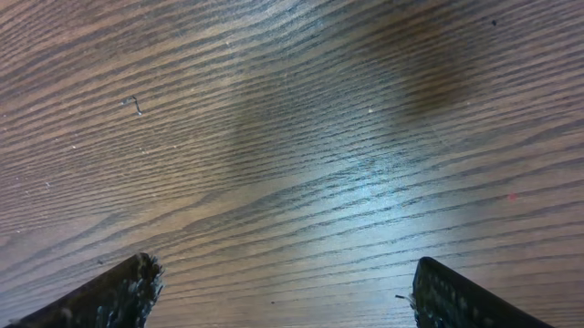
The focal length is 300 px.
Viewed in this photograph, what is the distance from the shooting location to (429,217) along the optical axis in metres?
0.142

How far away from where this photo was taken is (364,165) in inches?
5.29

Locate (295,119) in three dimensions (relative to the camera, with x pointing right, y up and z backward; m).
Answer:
(0.002, 0.019, -0.130)

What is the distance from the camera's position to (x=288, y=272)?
180 mm

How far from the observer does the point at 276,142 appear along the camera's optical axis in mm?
137

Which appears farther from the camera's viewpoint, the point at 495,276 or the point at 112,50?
the point at 495,276

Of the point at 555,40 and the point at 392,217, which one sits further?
the point at 392,217

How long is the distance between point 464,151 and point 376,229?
0.056m

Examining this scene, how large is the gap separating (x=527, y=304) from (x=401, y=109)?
0.133 m

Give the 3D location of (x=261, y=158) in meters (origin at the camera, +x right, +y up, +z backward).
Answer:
(-0.014, 0.002, -0.143)

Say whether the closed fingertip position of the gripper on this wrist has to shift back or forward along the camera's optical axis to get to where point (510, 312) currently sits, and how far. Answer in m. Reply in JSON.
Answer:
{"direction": "back", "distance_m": 0.034}

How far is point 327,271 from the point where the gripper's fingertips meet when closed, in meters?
0.087

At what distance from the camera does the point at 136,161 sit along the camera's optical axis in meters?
0.160

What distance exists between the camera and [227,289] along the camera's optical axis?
0.659 feet

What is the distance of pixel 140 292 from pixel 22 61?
0.446 ft

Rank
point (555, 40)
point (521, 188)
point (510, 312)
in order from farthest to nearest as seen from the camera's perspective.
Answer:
point (521, 188) → point (555, 40) → point (510, 312)

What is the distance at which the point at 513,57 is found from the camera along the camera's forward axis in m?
0.103

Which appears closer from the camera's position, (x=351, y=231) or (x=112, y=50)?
(x=112, y=50)

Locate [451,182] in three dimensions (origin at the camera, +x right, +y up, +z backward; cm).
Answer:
(7.2, -0.9, -13.0)

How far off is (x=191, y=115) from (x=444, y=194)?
123 millimetres

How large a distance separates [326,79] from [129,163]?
0.116 metres

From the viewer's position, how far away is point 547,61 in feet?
0.332

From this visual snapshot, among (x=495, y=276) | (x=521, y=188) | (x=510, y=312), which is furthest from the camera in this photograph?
(x=495, y=276)

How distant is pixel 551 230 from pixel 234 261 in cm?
16.4

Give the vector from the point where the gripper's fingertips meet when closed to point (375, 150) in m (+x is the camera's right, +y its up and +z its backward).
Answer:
(0.038, 0.040, -0.035)

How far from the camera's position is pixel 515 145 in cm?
11.7

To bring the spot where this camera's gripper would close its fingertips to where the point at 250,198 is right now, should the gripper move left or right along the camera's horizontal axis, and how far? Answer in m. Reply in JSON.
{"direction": "left", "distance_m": 0.020}
